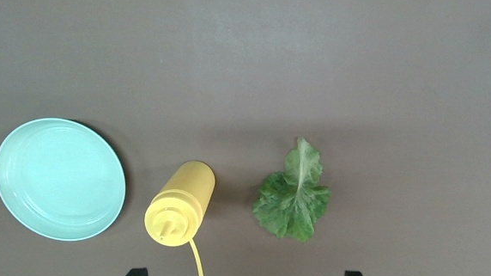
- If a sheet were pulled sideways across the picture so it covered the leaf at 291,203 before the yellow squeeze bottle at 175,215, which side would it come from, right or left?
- right
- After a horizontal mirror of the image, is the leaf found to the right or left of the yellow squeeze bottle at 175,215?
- left
